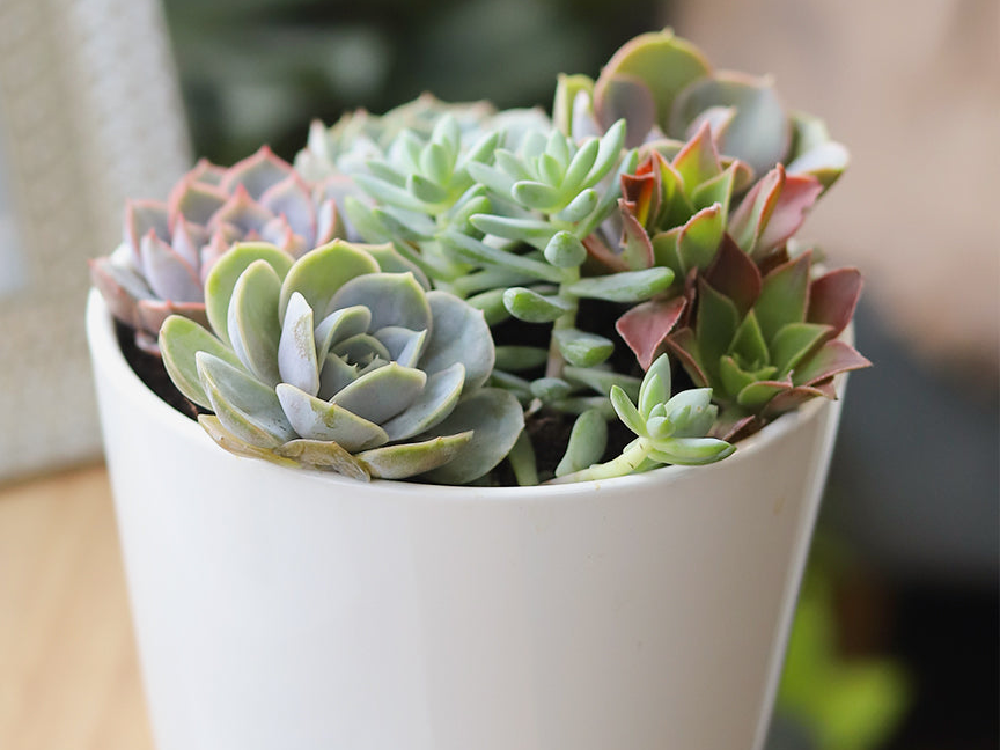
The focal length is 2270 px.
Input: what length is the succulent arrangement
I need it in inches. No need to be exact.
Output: The length of the succulent arrangement is about 6 in.
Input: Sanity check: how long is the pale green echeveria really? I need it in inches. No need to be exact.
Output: The actual length of the pale green echeveria is close to 3 in.
